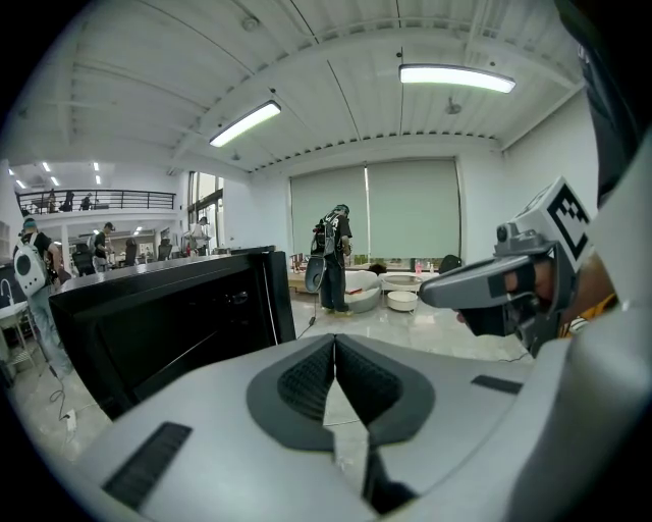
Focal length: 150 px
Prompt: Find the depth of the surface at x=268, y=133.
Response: 2.03 metres

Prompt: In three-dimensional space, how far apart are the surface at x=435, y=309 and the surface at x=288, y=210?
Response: 3.45 metres

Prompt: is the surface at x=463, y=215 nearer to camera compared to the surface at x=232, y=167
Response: yes

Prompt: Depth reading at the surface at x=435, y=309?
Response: 2.03 metres

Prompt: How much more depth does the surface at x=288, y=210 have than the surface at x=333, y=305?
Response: 1.24 metres

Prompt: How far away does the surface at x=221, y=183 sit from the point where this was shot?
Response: 3.83 metres

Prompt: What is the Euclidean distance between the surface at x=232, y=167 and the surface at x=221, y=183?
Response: 1.35 metres

